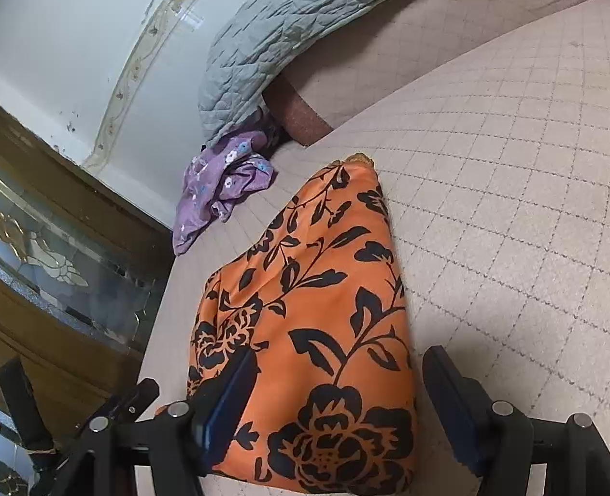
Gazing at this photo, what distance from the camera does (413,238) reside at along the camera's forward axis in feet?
0.77

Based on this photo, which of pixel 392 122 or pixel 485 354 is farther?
pixel 392 122

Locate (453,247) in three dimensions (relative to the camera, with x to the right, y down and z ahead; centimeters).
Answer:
(10.8, -0.2, 20.0)

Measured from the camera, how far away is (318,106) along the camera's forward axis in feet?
1.73

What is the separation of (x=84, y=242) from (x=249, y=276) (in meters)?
1.05

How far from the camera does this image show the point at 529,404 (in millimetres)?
103

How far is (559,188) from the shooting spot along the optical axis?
5.91 inches

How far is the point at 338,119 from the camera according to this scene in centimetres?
53.3

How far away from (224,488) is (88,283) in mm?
1023

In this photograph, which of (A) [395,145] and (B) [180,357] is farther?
(B) [180,357]

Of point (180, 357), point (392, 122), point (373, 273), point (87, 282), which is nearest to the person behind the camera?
point (373, 273)

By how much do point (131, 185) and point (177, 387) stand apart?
1.06m

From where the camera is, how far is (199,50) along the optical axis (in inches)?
28.19

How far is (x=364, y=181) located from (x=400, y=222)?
4.9 cm

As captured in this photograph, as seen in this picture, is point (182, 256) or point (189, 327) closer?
point (189, 327)

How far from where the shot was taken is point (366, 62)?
17.43 inches

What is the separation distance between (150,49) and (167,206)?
2.340 ft

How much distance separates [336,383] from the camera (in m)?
0.15

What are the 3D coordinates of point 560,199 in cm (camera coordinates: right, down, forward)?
(17.3, -3.8, 14.6)

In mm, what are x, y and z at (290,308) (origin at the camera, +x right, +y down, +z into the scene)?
(-11, 43, 208)

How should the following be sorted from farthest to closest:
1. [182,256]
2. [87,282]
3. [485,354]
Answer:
[87,282]
[182,256]
[485,354]

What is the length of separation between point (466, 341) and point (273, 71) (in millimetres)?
501

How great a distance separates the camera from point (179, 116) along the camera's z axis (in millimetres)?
904
